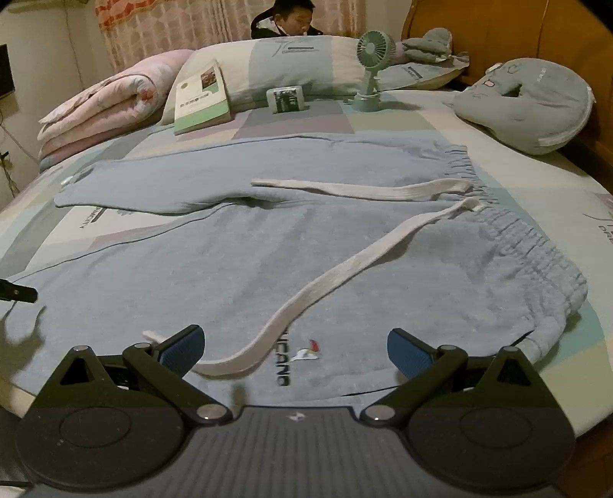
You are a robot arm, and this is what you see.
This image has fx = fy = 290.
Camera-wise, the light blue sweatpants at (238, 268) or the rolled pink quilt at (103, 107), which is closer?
When the light blue sweatpants at (238, 268) and the rolled pink quilt at (103, 107) are compared by distance to the camera, the closer is the light blue sweatpants.
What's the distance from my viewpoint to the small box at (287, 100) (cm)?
Looking through the camera, the small box at (287, 100) is about 61.5 centimetres away.
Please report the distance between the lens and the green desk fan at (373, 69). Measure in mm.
The estimated depth of the green desk fan at (373, 69) from the camera is 526 millimetres.
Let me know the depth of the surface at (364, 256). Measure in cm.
From where the picture was taken, the surface at (364, 256) is about 23.9 centimetres away.
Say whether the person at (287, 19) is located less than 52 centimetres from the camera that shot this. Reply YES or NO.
NO
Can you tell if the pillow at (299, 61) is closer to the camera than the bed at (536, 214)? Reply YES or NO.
NO
